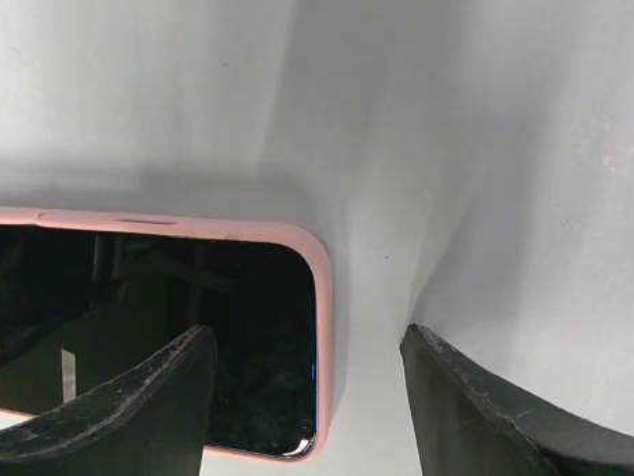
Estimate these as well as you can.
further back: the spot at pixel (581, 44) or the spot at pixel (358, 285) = spot at pixel (358, 285)
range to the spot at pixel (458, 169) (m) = 0.136
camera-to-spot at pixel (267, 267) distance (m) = 0.146
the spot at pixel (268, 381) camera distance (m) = 0.156
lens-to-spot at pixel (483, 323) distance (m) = 0.145
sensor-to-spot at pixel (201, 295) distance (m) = 0.154
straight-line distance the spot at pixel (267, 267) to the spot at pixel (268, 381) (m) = 0.036
